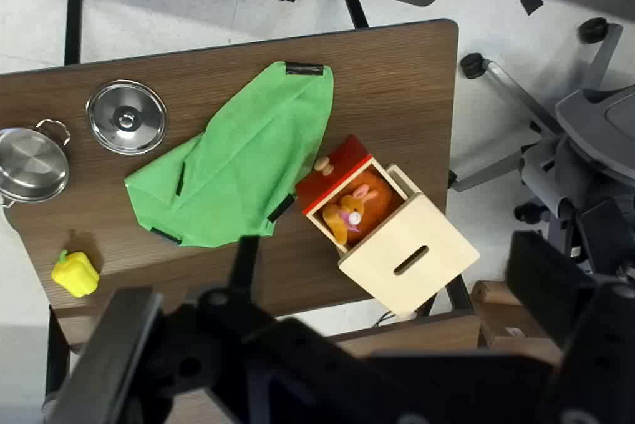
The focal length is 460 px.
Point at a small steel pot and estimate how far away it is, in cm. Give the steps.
Pixel: (24, 163)
Endpoints: (21, 128), (33, 202)
Span in pixels = √((33 − 21)² + (202 − 128)²) = 75 px
Real span ≈ 9.4 cm
Distance = focal length × real span ÷ span in pixels = 460 × 9.4 ÷ 75 = 57.7 cm
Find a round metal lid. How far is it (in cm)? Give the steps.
Pixel: (126, 110)
Endpoints: (101, 143), (153, 91)
Span in pixels = √((153 − 101)² + (143 − 91)²) = 74 px
Real span ≈ 9.7 cm
Distance = focal length × real span ÷ span in pixels = 460 × 9.7 ÷ 74 = 60.3 cm
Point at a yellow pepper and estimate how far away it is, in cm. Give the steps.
Pixel: (76, 276)
Endpoints: (59, 259), (96, 288)
Span in pixels = √((96 − 59)² + (288 − 259)²) = 47 px
Real span ≈ 6.4 cm
Distance = focal length × real span ÷ span in pixels = 460 × 6.4 ÷ 47 = 62.6 cm
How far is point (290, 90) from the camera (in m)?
0.585
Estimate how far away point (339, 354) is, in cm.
8.7
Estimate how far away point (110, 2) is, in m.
1.138
